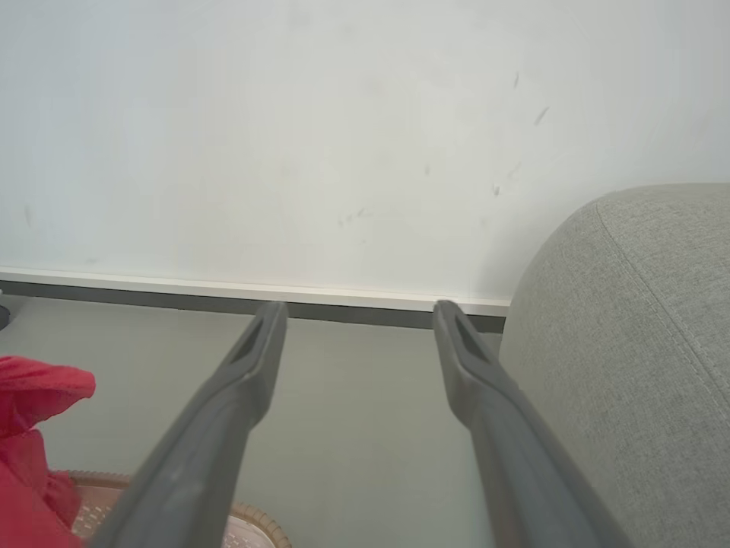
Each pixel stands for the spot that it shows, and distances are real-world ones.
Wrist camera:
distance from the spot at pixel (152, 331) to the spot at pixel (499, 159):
25.5in.
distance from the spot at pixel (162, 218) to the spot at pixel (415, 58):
17.5in.
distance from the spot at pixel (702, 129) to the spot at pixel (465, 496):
19.2in.
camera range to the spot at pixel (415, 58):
16.2in.
